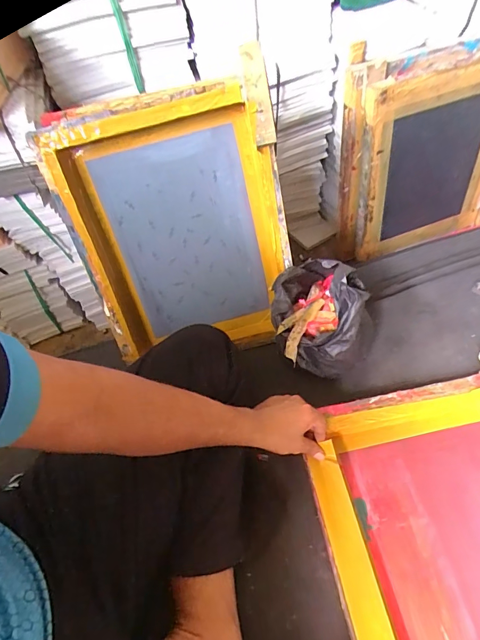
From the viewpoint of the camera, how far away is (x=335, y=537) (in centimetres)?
55.1

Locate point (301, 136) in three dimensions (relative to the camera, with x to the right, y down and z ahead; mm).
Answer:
(150, -449, 943)

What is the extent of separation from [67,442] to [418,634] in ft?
1.673

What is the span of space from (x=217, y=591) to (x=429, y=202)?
979 mm

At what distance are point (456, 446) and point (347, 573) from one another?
0.875ft

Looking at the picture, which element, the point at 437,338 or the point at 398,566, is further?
the point at 437,338

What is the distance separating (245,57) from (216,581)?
2.316ft

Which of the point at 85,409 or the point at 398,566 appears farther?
the point at 398,566

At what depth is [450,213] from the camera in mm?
1023

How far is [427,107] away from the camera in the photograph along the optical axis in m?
0.784

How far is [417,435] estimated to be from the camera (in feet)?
2.085

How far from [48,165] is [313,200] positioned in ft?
2.312

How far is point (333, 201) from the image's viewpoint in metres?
1.070

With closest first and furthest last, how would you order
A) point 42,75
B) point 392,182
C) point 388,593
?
point 388,593 → point 42,75 → point 392,182

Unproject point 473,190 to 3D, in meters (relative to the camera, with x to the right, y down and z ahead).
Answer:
(0.592, -0.327, 0.978)

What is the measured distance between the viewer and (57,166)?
575 millimetres

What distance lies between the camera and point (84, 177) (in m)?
0.601

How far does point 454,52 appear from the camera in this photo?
0.750 m

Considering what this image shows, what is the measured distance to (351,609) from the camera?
0.501 m

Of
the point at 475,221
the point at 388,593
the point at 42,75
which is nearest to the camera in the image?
the point at 388,593

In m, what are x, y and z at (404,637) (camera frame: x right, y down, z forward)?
(0.215, 0.416, 0.506)

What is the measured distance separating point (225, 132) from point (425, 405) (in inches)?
21.67

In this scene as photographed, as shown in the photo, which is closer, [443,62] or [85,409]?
[85,409]
